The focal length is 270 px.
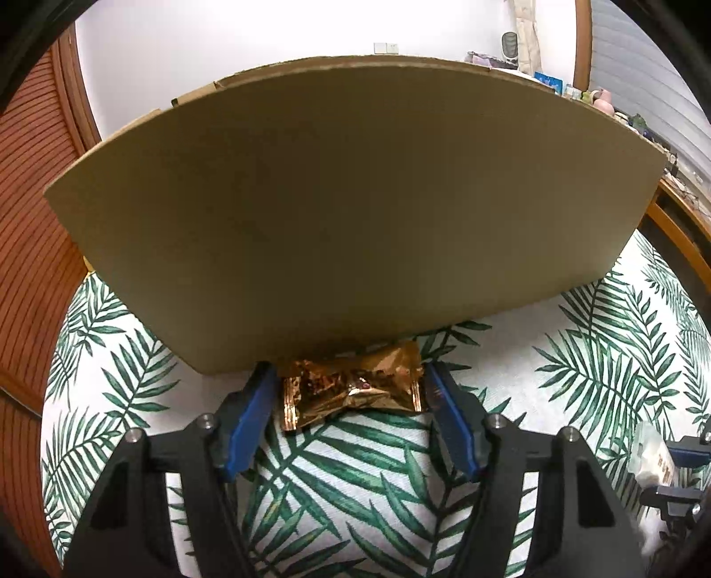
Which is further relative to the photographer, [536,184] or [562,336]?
[562,336]

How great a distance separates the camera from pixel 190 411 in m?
0.118

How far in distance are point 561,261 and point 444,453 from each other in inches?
4.61

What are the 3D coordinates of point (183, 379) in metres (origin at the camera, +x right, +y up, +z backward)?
(-0.098, -0.049, -0.130)

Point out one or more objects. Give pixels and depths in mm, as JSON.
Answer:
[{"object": "big cardboard box", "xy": [355, 213], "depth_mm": 71}, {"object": "gold foil snack", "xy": [350, 387], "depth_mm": 114}]

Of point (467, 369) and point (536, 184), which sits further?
point (467, 369)

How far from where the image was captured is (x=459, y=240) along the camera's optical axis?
0.088m

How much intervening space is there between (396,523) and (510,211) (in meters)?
0.130

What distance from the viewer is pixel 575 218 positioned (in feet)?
0.296

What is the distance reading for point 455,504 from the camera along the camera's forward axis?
0.086 metres

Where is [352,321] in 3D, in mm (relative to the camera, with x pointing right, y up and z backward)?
(0, -11, -116)

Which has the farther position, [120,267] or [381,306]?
[381,306]

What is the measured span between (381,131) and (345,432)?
116mm

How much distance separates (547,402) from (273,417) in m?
0.141

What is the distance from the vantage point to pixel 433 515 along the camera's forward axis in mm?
84

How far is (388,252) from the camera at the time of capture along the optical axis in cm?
8.7

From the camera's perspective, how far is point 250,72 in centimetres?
18.4

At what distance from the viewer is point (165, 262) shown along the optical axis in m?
0.068
